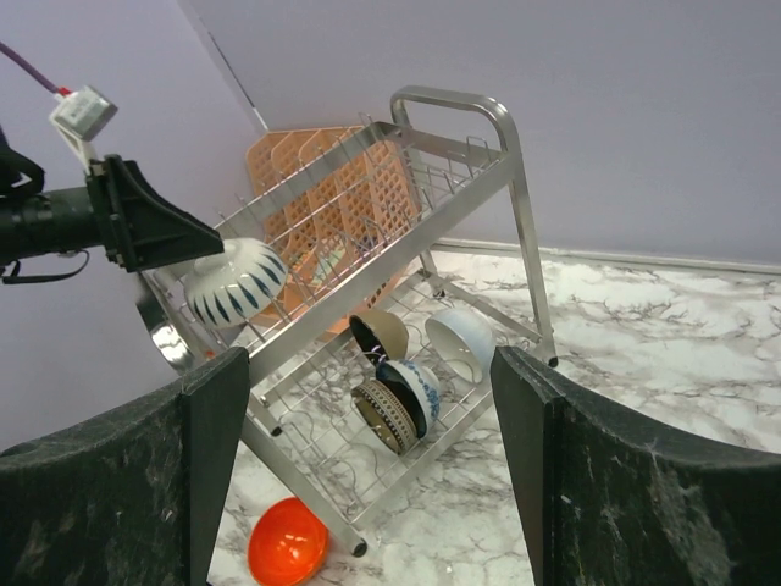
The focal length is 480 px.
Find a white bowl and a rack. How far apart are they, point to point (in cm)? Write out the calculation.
White bowl: at (234, 283), depth ≈ 46.3 cm
Rack: at (305, 430), depth ≈ 79.9 cm
Offset in the image plane ≈ 23.6 cm
Depth offset = 79.9 − 46.3 = 33.6 cm
Total distance = √(offset in the image plane² + depth offset²) = √(23.6² + 33.6²) = 41.1 cm
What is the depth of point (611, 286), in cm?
80.1
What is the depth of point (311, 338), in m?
0.431
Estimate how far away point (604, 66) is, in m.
0.647
